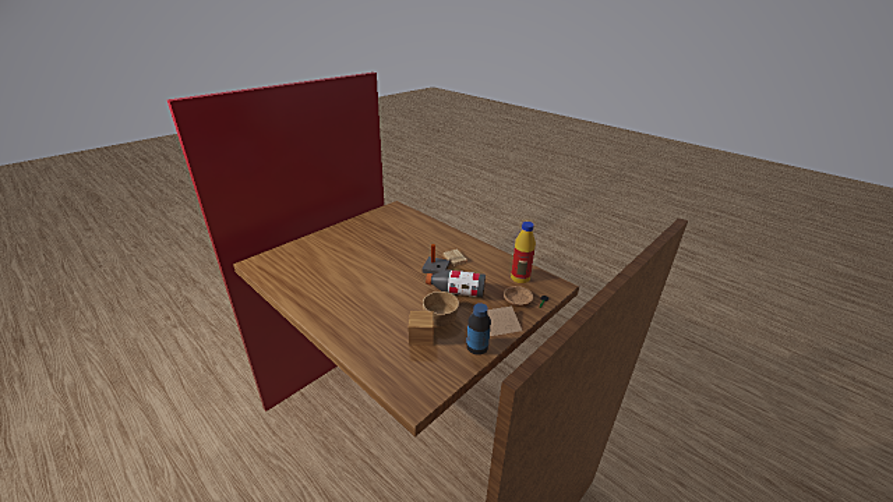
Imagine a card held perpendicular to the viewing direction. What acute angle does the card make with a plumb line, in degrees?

Around 32°

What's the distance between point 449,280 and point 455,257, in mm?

Around 176 millimeters

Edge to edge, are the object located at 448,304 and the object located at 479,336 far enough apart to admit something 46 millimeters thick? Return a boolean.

True

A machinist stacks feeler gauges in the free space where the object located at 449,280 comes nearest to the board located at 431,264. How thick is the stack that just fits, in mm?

Around 35 millimeters

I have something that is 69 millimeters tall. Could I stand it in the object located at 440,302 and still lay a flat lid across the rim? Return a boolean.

False

